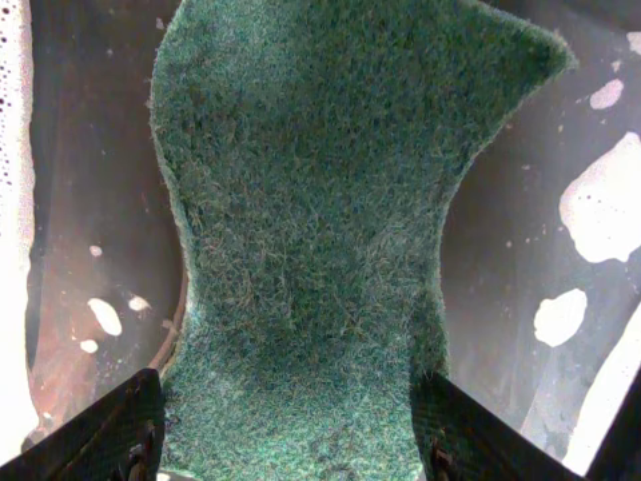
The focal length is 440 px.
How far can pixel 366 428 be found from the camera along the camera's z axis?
96 millimetres

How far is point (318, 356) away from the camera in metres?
0.092

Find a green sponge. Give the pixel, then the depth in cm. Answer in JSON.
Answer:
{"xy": [313, 226], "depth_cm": 8.6}

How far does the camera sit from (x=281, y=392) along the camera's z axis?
0.093m

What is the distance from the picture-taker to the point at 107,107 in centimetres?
9.7

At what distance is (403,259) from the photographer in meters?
0.091

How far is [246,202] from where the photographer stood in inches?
3.35

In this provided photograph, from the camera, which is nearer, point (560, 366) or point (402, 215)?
point (402, 215)

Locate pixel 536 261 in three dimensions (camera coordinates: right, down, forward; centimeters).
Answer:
(5.5, 0.5, 11.5)

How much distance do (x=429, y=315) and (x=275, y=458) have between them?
47 mm

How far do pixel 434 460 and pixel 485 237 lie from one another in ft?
0.178

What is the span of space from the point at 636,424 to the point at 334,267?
3.78 inches

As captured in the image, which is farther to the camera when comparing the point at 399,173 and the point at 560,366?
the point at 560,366

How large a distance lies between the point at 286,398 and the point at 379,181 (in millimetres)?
50

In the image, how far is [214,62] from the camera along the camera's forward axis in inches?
3.09

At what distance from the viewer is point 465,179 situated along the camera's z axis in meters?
0.107

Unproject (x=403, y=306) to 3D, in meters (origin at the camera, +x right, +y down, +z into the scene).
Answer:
(0.017, 0.014, 0.093)
